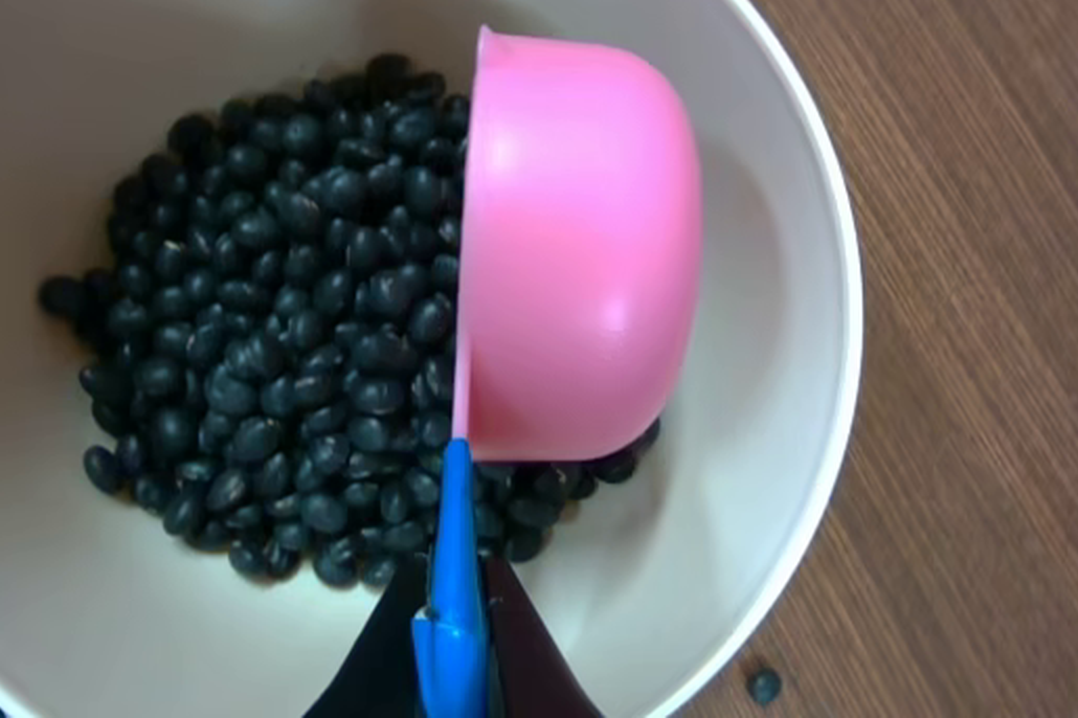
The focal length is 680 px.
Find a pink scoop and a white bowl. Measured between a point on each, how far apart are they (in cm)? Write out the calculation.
Pink scoop: at (582, 187), depth ≈ 10.1 cm
White bowl: at (99, 622), depth ≈ 12.1 cm
Offset in the image plane ≈ 11.1 cm
Depth offset = 12.1 − 10.1 = 2.0 cm
Straight-line distance = √(offset in the image plane² + depth offset²) = √(11.1² + 2.0²) = 11.3 cm
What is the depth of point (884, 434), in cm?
21.8
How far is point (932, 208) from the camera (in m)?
0.230
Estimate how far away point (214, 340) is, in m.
0.146
